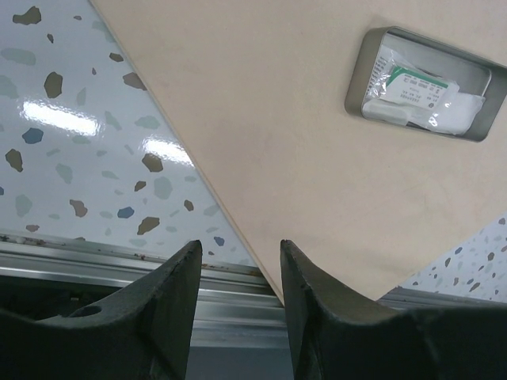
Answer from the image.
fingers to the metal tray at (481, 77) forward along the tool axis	27.5cm
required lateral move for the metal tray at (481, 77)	right
